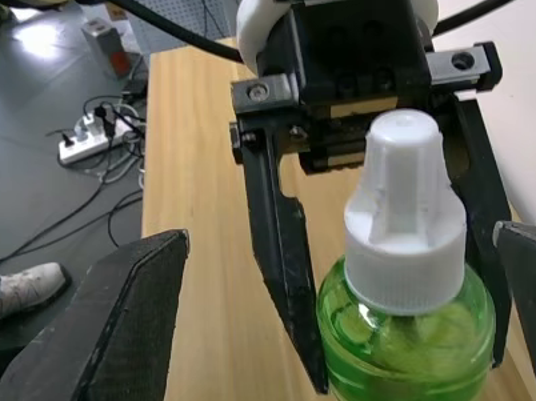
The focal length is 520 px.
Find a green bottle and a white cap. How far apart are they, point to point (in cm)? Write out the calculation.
Green bottle: pixel (404, 311), depth ≈ 11.0 cm
White cap: pixel (404, 216), depth ≈ 10.2 cm
Offset in the image plane ≈ 2.0 cm
Depth offset = 11.0 - 10.2 = 0.8 cm
Distance = √(offset in the image plane² + depth offset²) = √(2.0² + 0.8²) = 2.2 cm
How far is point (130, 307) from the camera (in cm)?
7.3
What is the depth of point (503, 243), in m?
0.100
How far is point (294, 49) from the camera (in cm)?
13.9
